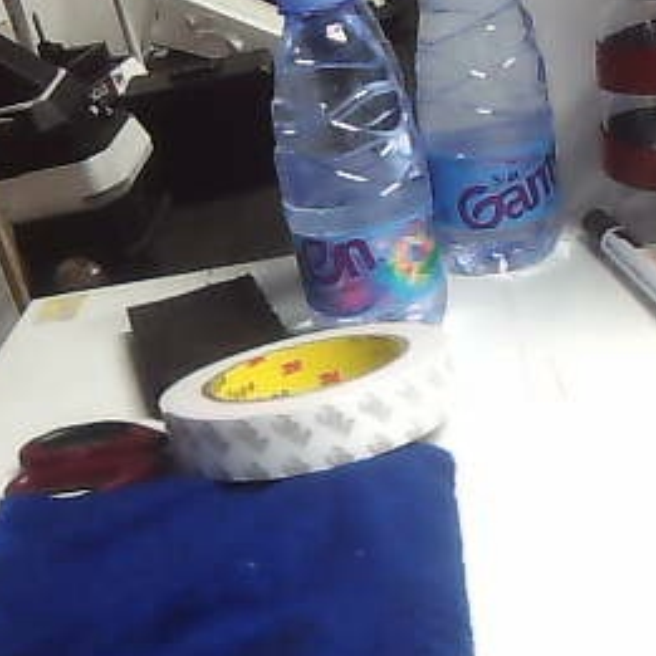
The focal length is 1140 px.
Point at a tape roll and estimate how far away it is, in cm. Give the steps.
Position in the image: (315, 400)
Edge pixels: (172, 437), (448, 368)
Span in pixels = √((448 − 172)² + (437 − 368)²) = 284 px
Actual span ≈ 11.1 cm
Depth = focal length × actual span ÷ span in pixels = 1140 × 11.1 ÷ 284 = 44.6 cm
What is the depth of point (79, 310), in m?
0.659
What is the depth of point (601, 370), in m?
0.484
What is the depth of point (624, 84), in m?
0.581
